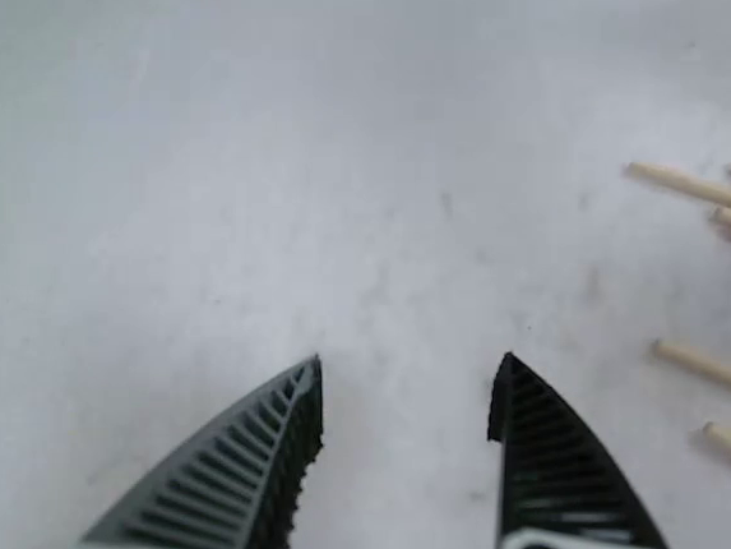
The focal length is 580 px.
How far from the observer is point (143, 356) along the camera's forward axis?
19.8 cm

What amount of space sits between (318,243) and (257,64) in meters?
0.098

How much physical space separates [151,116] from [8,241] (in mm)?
77

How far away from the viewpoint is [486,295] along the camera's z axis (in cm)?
19.5

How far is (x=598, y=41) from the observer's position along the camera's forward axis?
0.238 metres

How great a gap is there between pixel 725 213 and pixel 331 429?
0.487 feet

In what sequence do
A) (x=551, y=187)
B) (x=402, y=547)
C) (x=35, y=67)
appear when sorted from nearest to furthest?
1. (x=402, y=547)
2. (x=551, y=187)
3. (x=35, y=67)

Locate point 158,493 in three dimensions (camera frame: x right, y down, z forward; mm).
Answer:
(-31, 33, 87)

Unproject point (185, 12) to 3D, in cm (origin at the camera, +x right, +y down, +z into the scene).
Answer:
(-8.7, -12.7, 27.5)

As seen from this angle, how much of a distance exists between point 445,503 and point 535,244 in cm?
8.9

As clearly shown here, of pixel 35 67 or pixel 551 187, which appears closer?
pixel 551 187

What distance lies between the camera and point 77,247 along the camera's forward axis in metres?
0.221

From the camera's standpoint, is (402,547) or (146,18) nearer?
(402,547)

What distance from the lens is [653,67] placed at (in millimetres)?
230

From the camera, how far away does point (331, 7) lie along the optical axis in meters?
0.265

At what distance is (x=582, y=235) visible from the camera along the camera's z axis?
201 mm

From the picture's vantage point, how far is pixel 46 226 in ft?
0.744

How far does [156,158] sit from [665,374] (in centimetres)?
20.1

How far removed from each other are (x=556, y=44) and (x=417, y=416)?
0.535ft

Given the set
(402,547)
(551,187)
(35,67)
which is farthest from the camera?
(35,67)

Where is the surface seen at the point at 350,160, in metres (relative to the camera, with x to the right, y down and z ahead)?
(-0.006, -0.045, 0.225)

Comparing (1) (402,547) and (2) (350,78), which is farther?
(2) (350,78)

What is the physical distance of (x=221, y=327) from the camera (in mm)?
200
